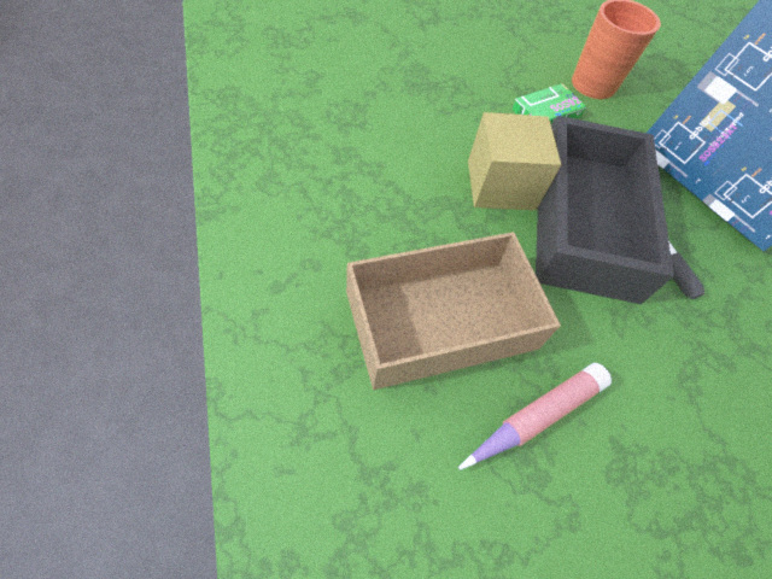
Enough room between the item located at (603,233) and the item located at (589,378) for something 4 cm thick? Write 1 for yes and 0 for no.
1

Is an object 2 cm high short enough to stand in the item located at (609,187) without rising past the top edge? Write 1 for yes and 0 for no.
1

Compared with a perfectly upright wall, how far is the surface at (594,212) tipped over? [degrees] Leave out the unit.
90

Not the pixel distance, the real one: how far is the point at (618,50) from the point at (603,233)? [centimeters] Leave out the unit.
20

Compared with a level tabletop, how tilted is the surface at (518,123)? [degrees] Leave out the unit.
0

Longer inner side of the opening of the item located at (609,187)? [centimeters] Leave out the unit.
14

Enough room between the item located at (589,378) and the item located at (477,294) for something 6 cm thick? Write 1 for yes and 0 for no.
0

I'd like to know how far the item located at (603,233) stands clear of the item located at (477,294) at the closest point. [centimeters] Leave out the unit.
2

